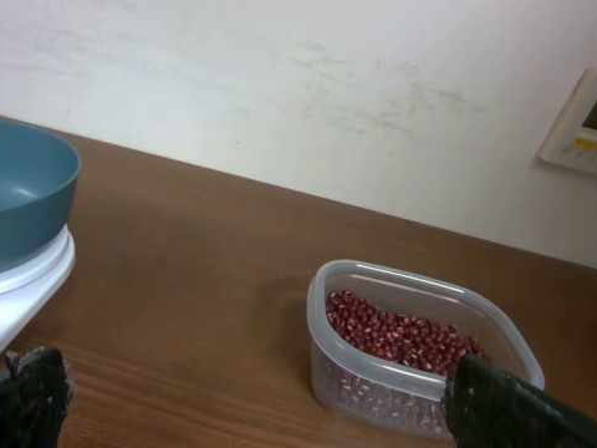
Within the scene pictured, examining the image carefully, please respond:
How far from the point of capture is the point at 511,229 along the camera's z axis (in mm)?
651

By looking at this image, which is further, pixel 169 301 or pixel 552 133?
pixel 552 133

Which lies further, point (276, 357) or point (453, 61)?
point (453, 61)

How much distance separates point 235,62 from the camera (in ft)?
1.802

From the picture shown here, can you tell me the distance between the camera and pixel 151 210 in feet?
1.538

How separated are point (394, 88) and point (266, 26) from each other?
191 millimetres

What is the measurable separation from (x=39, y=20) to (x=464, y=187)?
2.149 ft

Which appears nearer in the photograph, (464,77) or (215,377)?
(215,377)

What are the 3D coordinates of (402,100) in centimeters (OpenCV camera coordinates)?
(14.0, -16.9, 56.7)

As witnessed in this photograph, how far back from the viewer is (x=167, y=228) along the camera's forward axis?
17.61 inches

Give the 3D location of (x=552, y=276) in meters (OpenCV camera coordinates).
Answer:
(0.361, 0.076, 0.607)

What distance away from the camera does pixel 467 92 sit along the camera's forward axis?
1.836 feet

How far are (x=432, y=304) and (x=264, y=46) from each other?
39.3cm

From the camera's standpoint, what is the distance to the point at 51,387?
0.084m

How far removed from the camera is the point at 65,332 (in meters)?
0.288

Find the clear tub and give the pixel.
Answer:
(414, 299)

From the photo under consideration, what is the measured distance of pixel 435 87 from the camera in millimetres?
558

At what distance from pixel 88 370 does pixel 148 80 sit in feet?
1.417
